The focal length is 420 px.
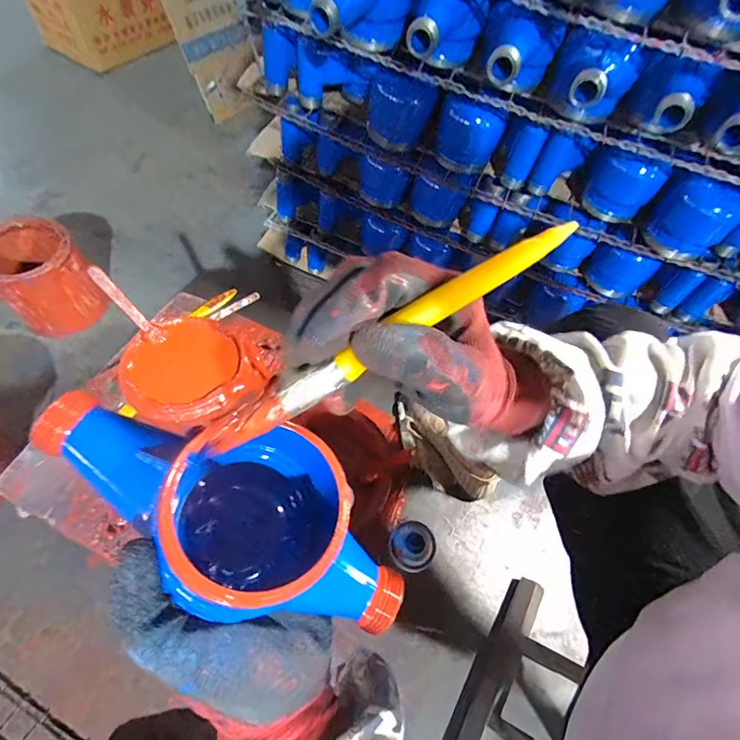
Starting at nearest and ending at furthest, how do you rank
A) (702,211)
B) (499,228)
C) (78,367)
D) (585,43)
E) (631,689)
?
(631,689), (585,43), (702,211), (499,228), (78,367)

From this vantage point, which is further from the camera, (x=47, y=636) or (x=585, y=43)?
(x=47, y=636)

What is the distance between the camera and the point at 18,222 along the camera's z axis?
2.674ft

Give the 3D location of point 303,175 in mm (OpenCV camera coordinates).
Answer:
(-109, -318, 687)

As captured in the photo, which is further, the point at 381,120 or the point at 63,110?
the point at 63,110

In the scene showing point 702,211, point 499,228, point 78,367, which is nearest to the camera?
point 702,211

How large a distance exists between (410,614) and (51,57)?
1830 millimetres

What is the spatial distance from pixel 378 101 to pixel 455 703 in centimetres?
85.3

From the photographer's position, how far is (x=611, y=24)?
1.327 ft

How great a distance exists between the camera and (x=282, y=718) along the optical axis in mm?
193

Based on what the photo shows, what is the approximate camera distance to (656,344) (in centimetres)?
30.3

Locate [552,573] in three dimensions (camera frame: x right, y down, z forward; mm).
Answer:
(309, 343, 712)

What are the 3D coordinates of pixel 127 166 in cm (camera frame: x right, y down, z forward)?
(-65.2, -54.5, 113.1)

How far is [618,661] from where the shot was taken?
27.2 centimetres

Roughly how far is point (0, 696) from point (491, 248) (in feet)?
3.193

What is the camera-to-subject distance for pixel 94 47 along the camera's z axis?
1.342 meters

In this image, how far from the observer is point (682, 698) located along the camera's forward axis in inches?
8.44

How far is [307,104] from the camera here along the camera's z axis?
0.597 metres

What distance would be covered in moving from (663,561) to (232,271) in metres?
0.989

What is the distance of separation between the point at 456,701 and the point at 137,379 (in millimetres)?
632

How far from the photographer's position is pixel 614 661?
27.7 centimetres

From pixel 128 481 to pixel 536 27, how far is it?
54.4 centimetres

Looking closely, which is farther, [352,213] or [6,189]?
[6,189]
